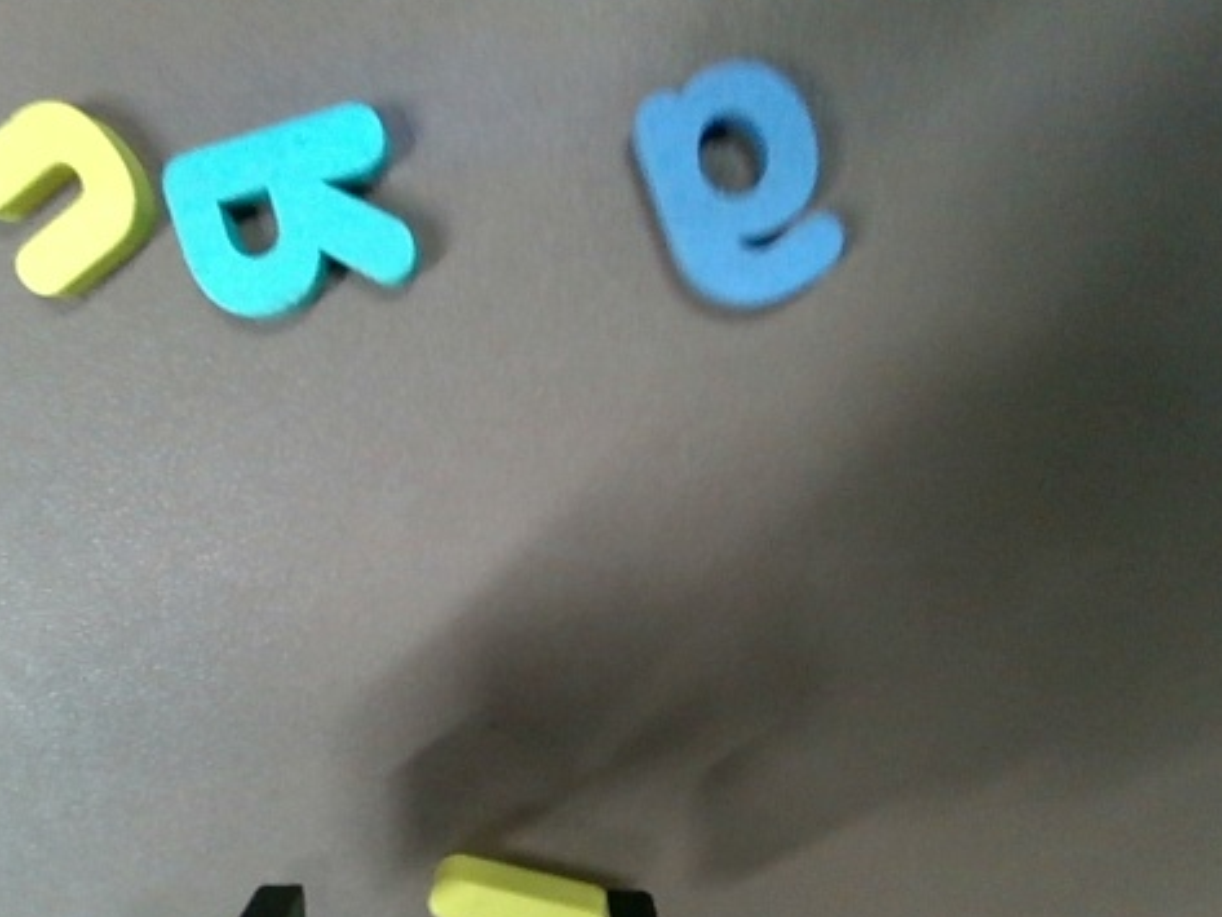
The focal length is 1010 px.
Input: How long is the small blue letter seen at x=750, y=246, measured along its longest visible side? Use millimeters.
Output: Around 34 mm.
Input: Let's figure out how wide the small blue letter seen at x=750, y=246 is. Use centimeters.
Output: Around 2.4 cm.
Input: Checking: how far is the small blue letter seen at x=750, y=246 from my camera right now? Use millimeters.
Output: Around 148 mm.
